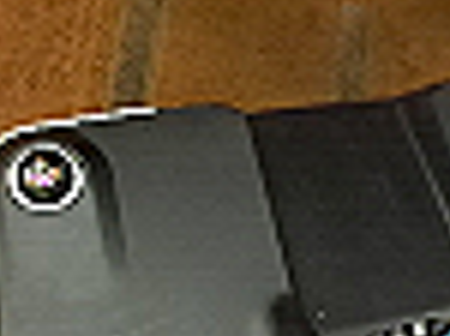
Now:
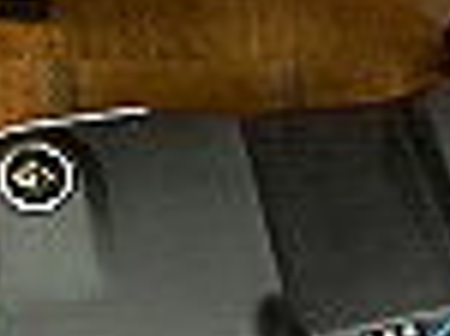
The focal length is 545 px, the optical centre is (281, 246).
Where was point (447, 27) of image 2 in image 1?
out of view
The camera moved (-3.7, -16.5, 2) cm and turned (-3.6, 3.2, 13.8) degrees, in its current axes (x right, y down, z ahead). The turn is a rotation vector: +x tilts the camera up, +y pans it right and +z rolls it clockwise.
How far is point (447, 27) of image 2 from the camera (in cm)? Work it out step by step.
In image 1: out of view, so can't triangulate
Depth ≈ 89.9 cm
